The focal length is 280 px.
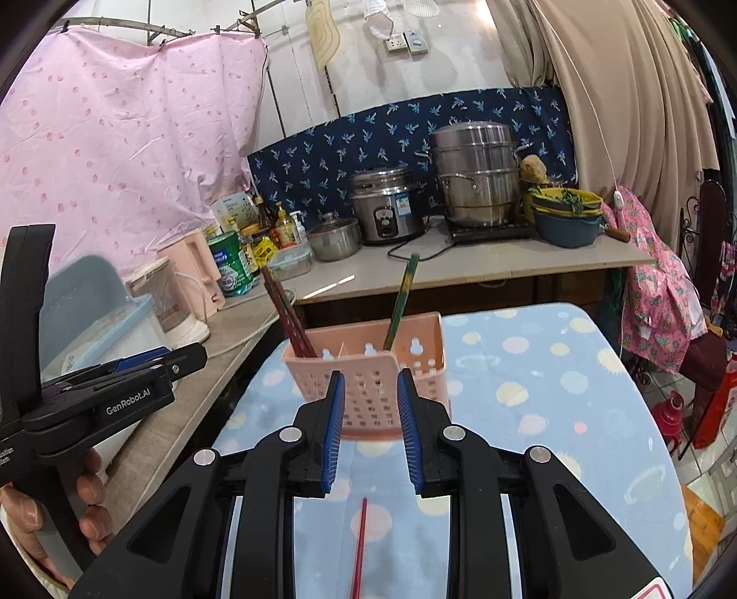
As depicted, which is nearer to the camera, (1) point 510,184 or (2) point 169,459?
(2) point 169,459

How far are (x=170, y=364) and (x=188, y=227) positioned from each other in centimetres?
92.7

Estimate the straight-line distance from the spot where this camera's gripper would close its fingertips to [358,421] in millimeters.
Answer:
245

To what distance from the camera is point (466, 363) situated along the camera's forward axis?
44.6 centimetres

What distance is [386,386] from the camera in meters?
0.31

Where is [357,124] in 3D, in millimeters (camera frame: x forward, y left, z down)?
(998, 53, -763)

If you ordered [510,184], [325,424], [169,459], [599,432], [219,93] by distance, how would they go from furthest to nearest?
[219,93], [510,184], [169,459], [599,432], [325,424]

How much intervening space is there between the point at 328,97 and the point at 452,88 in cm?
56.1

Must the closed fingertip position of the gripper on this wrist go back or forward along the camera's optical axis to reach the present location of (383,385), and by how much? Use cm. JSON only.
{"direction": "forward", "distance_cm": 17.9}

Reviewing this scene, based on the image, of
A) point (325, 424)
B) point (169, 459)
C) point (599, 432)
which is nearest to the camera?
point (325, 424)

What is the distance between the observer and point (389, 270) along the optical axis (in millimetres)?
783

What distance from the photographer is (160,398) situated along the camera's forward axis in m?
0.10

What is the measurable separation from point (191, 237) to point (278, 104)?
2.991 ft

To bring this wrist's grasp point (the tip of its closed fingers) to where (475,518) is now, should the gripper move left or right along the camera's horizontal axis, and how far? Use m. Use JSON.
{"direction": "right", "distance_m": 0.021}

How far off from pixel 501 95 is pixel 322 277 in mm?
1027

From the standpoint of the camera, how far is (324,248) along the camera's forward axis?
94.8cm

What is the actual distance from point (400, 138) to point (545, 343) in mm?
966

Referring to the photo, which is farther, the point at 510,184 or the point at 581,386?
the point at 510,184

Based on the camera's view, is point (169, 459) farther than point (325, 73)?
No

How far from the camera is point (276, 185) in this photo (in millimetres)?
1213

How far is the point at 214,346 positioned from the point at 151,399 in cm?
53.3

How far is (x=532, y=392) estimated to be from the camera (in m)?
0.35

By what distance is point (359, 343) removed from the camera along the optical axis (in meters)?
0.36

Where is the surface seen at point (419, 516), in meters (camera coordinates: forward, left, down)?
(0.248, -0.053, 0.225)

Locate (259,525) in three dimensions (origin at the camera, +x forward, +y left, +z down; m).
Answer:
(0.044, 0.023, 0.045)

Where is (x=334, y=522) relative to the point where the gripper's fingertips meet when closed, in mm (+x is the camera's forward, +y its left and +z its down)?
(131, 43, 209)

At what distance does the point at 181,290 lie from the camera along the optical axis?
626 mm
